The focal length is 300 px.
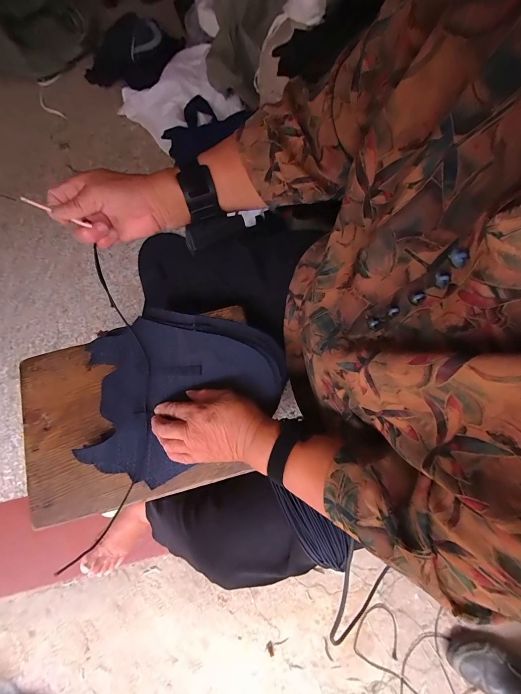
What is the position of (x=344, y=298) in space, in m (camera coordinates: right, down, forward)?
(0.081, -0.047, 0.290)

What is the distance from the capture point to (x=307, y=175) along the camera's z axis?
12.75 inches

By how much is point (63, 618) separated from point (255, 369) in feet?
2.777

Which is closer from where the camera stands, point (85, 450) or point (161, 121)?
point (85, 450)

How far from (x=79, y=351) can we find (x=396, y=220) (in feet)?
1.427

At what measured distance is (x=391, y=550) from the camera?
0.250 meters

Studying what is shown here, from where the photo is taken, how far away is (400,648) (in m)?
0.730

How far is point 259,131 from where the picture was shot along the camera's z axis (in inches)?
12.36

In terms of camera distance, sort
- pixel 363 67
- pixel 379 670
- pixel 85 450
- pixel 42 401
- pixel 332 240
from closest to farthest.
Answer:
1. pixel 363 67
2. pixel 332 240
3. pixel 85 450
4. pixel 42 401
5. pixel 379 670

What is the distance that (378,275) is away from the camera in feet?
0.809

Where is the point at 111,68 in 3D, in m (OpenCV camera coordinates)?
(-0.515, -0.964, 1.031)

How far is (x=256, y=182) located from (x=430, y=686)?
115.2cm

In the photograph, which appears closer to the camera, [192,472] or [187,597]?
[192,472]

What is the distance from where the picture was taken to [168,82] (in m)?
0.928

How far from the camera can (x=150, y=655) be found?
0.720 m

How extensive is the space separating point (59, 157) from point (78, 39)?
400mm

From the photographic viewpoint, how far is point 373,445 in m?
0.310

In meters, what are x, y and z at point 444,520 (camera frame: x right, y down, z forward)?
(0.129, 0.122, 0.209)

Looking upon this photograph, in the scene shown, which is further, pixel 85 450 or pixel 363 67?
pixel 85 450

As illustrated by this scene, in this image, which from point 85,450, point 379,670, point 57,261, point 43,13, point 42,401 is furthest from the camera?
point 43,13

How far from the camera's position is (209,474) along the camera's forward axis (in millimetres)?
394

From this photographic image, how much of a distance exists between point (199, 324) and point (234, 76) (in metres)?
0.851

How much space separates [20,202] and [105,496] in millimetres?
1098
